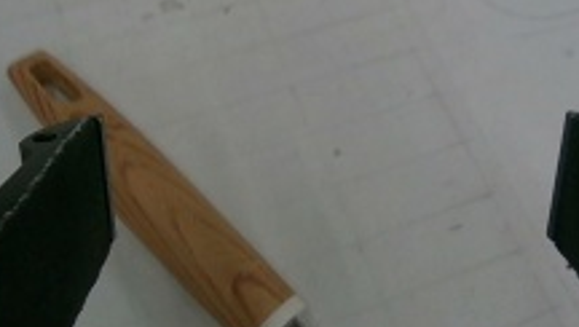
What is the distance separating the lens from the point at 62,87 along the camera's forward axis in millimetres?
184

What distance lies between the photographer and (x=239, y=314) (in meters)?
0.151

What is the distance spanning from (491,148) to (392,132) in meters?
0.033

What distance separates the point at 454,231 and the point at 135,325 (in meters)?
0.098

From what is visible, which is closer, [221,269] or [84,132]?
[84,132]

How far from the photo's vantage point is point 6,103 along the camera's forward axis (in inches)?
7.41

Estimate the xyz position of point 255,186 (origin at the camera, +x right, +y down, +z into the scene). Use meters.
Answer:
(-0.011, 0.007, 0.183)

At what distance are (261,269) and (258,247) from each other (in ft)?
0.067

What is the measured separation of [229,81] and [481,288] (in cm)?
10.2

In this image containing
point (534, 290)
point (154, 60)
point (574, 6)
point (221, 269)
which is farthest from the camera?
point (574, 6)

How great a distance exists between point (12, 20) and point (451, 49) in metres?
0.157

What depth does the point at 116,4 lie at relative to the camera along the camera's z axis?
0.677 feet

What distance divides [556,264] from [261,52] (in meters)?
0.115

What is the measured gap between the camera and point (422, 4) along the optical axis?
0.215m

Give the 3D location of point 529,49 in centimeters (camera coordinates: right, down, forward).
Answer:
(8.6, -4.1, 21.0)

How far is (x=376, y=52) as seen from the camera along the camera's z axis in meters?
0.205

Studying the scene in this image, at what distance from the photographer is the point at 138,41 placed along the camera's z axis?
201mm

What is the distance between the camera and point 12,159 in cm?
18.1

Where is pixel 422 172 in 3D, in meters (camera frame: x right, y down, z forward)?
(0.042, 0.003, 0.188)

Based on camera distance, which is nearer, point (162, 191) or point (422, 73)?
point (162, 191)

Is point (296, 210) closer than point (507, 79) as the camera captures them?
Yes

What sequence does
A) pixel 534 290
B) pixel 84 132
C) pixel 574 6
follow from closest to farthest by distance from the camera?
pixel 84 132
pixel 534 290
pixel 574 6

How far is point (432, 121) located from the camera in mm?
196
